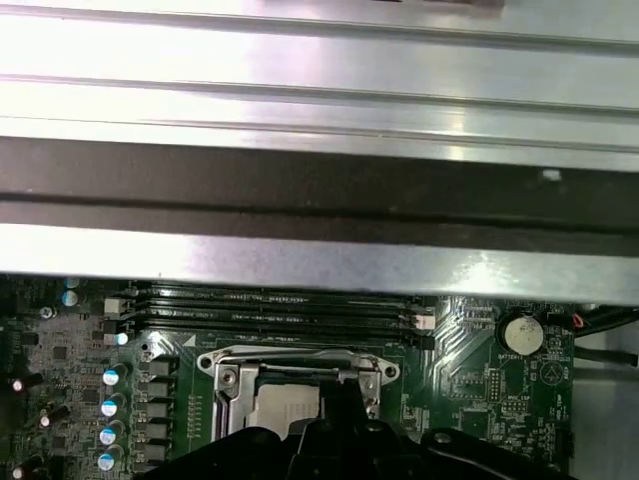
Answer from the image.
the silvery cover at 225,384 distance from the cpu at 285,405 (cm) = 3.1
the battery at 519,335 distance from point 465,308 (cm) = 2.9
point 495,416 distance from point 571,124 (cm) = 17.7
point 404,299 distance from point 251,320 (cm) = 7.8
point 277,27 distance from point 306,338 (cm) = 17.7
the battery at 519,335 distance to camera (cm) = 19.8
